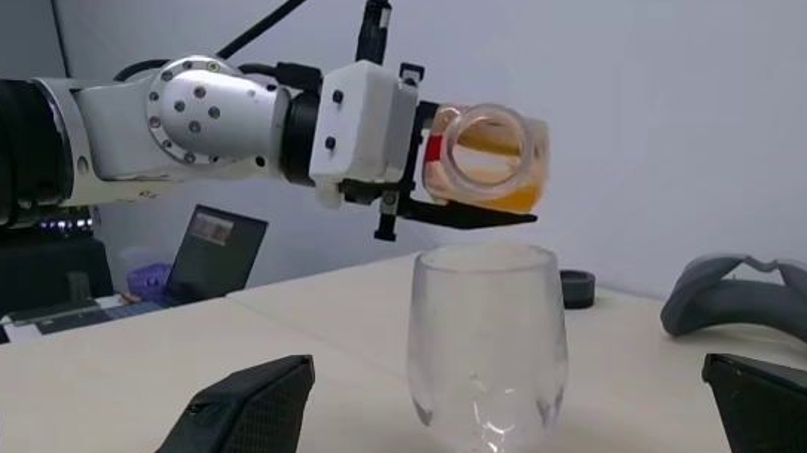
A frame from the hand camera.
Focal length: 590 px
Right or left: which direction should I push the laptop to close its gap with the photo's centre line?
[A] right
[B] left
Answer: A
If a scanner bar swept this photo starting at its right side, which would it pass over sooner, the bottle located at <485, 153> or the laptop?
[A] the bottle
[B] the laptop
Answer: A
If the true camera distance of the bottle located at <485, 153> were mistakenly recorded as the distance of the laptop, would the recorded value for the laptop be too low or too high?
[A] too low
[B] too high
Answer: A
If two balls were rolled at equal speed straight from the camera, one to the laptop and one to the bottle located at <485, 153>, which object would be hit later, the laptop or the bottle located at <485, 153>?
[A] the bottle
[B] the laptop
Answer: B
